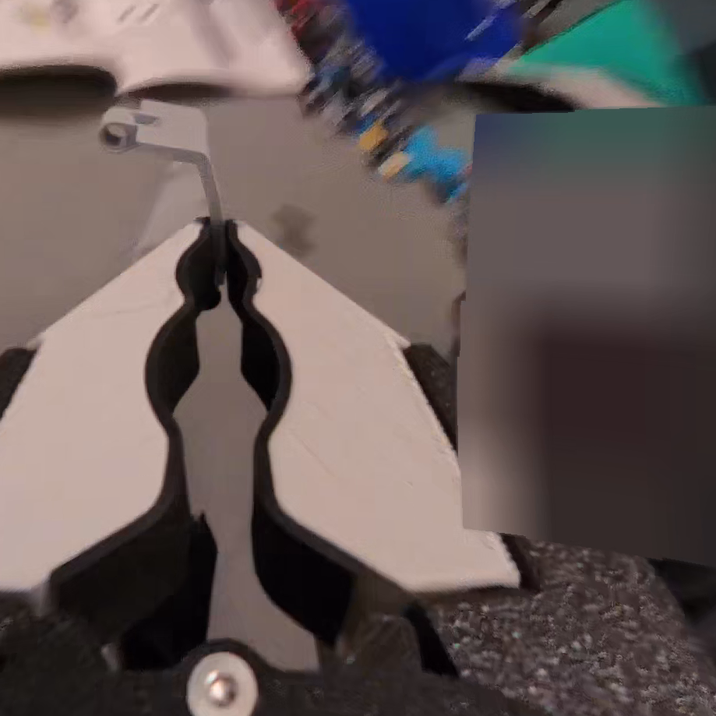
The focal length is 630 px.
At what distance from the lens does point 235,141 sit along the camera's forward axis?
288 millimetres

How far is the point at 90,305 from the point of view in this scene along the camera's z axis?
9.7 centimetres

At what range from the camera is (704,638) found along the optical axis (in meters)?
0.37

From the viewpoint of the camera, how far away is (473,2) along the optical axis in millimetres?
480

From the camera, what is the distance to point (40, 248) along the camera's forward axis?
0.17 meters

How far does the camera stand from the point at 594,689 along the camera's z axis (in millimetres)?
65

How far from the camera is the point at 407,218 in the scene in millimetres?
456

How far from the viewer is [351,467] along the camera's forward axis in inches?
3.13

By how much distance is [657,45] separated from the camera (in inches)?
52.75
